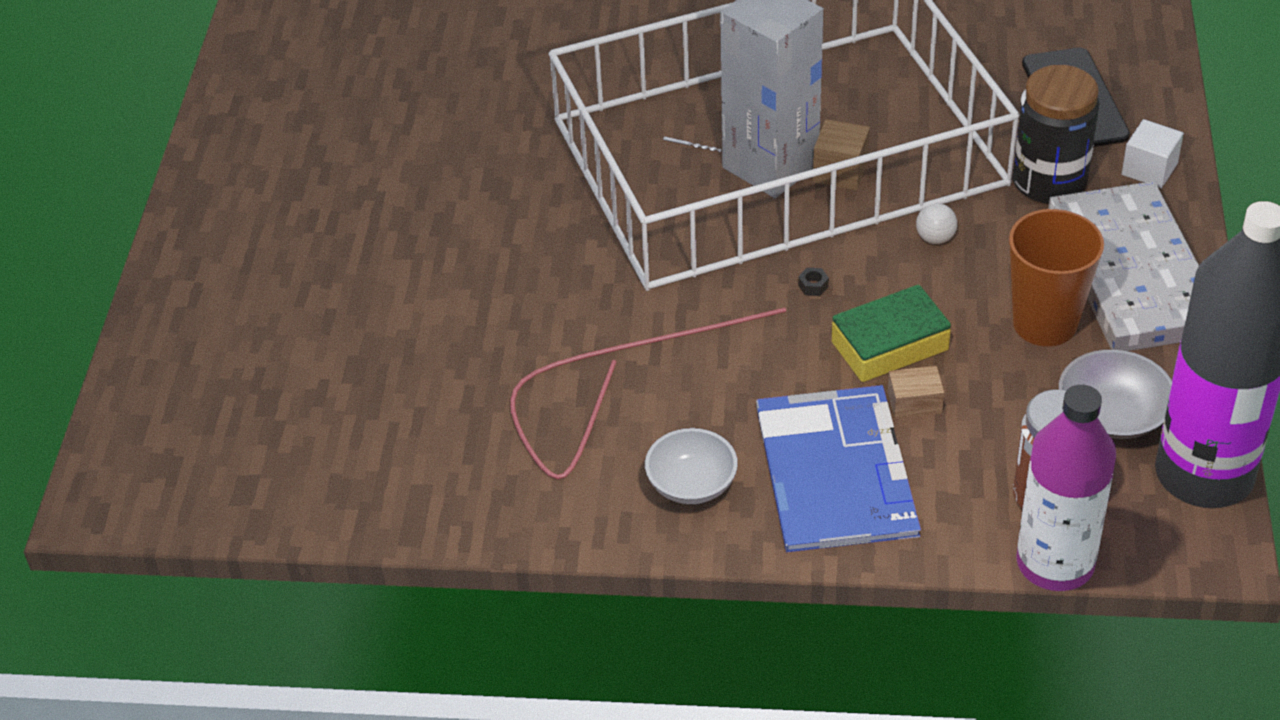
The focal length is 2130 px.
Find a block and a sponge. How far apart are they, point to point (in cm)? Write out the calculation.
Block: at (915, 392), depth ≈ 193.8 cm
Sponge: at (890, 332), depth ≈ 198.2 cm
Gap across the image ≈ 5.8 cm
Depth gap = 198.2 - 193.8 = 4.4 cm
Total distance = √(gap across the image² + depth gap²) = √(5.8² + 4.4²) = 7.3 cm
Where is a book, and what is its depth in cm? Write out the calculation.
Pixel: (836, 469)
Edge pixels: (772, 481), (900, 455)
Span in the image = √((900 - 772)² + (481 - 455)²) = 131 px
Physical span ≈ 11.9 cm
Distance from the camera = focal length × physical span / span in the image = 2130 × 11.9 / 131 = 193.5 cm
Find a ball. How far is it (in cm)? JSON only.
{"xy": [936, 223], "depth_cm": 208.2}
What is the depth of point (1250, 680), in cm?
251.8
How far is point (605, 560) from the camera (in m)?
1.856
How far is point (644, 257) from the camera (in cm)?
205.0
